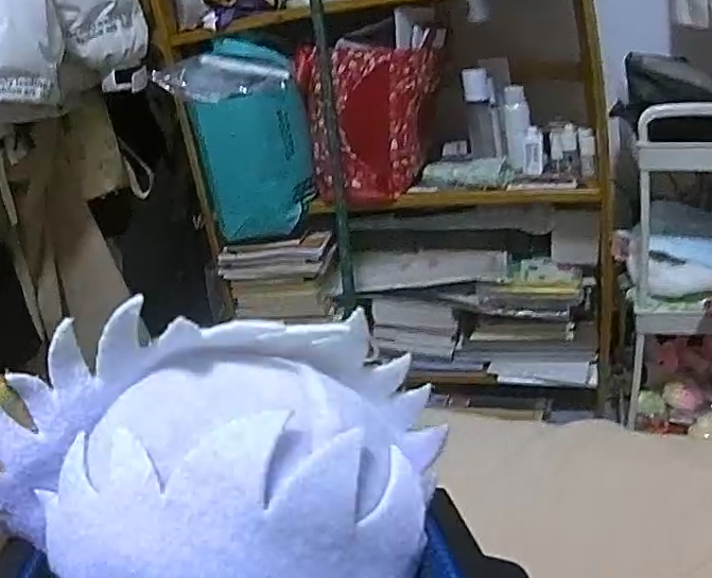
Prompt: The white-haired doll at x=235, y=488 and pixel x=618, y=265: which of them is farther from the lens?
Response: pixel x=618, y=265

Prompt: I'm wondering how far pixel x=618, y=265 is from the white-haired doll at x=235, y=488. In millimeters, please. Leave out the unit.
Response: 994

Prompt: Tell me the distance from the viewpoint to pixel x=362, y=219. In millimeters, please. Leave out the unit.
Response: 1113

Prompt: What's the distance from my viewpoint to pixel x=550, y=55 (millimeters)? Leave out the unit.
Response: 1126

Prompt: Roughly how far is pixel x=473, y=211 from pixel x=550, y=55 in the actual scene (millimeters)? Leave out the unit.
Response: 345

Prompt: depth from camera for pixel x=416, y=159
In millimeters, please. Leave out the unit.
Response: 1059

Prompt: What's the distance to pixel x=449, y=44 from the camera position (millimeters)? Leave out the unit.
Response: 1079

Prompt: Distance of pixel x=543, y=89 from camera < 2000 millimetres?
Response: yes

